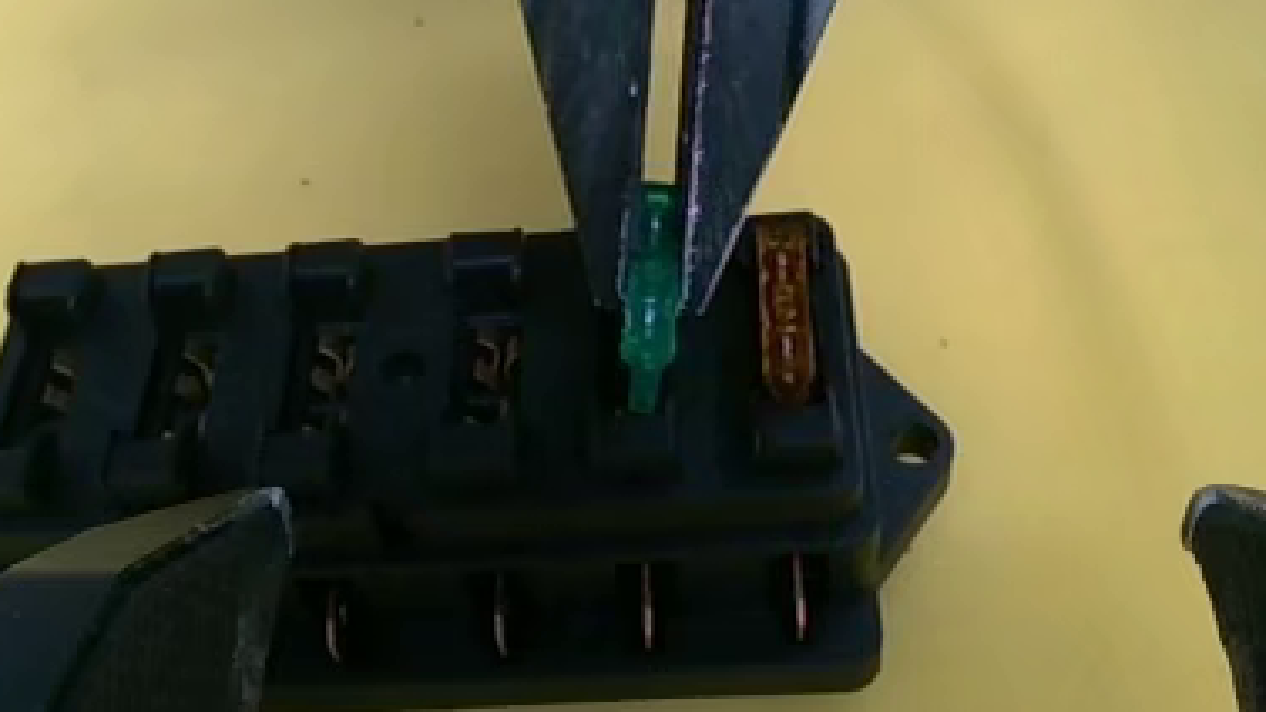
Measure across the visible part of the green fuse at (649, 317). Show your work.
True size ≈ 2.2 cm
Opposite edges: (645, 411), (657, 187)
Size in pixels = √((657 − 645)² + (411 − 187)²) = 224 px
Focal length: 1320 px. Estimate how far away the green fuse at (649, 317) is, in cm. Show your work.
Depth = focal length × true size ÷ size in pixels = 1320 × 2.2 ÷ 224 = 13.0 cm
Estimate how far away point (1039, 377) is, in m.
0.162
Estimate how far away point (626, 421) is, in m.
0.128
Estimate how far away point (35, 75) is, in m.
0.205
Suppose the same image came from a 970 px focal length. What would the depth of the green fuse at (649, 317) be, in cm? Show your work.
Depth = focal length × true size ÷ size in pixels = 970 × 2.2 ÷ 224 = 9.5 cm
